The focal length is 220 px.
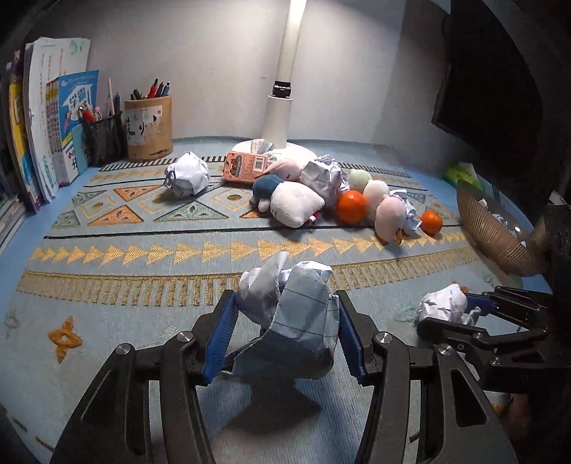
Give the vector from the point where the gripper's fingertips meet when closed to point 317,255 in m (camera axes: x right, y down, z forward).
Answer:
(0.034, -0.018, 0.084)

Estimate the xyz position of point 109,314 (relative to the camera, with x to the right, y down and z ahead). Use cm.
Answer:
(-13.7, 6.1, 12.5)

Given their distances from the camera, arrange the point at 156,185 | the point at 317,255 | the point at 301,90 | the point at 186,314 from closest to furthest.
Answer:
1. the point at 186,314
2. the point at 317,255
3. the point at 156,185
4. the point at 301,90

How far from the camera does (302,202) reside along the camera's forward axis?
0.23 meters

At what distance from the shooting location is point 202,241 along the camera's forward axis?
0.674ft

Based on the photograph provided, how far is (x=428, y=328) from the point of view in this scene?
122 millimetres

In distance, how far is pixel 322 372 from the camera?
96 millimetres

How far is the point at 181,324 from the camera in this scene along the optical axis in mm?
138

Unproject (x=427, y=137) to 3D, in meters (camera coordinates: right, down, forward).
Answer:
(0.437, -0.305, 0.503)

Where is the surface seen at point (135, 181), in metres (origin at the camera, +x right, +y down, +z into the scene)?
(-0.232, -0.090, 0.280)

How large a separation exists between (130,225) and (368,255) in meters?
0.27

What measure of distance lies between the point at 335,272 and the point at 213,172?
24.2cm

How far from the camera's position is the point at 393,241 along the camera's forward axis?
9.46 inches

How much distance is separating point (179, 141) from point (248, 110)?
6.49 inches

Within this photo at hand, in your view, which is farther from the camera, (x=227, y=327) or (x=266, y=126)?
(x=266, y=126)

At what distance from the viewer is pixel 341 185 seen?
0.26 meters

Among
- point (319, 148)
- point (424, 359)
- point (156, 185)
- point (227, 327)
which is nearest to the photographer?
point (424, 359)

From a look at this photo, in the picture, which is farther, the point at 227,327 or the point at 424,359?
the point at 227,327

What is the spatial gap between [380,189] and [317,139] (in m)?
0.30

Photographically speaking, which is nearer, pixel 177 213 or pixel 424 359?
pixel 424 359

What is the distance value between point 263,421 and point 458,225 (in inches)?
17.68

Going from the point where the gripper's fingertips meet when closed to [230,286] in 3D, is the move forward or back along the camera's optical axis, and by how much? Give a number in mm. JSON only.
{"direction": "forward", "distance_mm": 41}

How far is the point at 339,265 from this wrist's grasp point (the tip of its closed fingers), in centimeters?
9.6

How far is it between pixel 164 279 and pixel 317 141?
45.1 centimetres

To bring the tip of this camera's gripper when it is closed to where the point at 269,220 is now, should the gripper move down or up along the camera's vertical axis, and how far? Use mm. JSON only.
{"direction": "up", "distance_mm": 55}

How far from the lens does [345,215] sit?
0.25 metres

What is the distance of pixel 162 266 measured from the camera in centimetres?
17.4
